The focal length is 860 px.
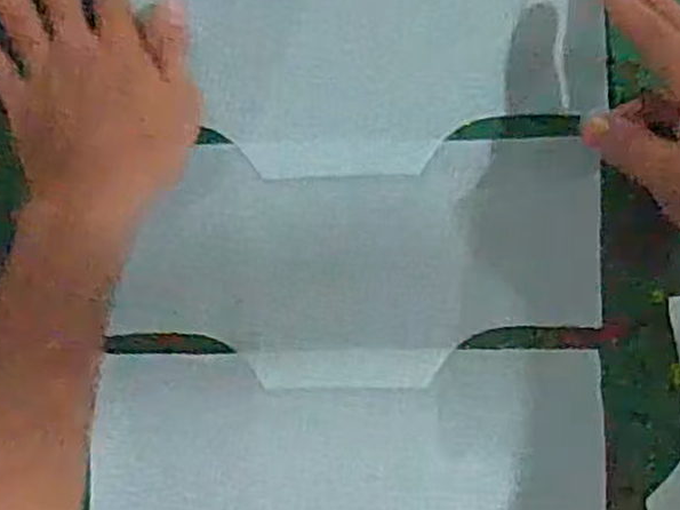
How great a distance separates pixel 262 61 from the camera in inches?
19.17

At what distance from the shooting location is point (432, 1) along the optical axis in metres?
0.477

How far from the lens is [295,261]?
49.3cm

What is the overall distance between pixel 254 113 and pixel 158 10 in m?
0.080

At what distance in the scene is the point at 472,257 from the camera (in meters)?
0.478

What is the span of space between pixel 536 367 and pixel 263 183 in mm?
185

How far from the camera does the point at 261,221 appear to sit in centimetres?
49.2

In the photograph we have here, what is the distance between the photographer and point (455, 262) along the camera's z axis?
47.9 centimetres

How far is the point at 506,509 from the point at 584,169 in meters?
0.192

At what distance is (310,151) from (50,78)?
0.146 meters

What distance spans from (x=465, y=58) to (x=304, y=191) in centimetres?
11.7

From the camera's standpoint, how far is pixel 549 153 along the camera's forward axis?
0.470 m

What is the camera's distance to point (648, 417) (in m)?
0.464

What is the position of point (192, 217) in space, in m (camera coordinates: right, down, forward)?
(-0.083, -0.021, 0.488)

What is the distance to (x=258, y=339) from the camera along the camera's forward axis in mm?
494

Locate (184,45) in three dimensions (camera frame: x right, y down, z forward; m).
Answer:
(-0.088, -0.119, 0.489)

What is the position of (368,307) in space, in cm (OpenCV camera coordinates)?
(1.6, 2.9, 48.8)

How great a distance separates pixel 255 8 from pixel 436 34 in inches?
4.06
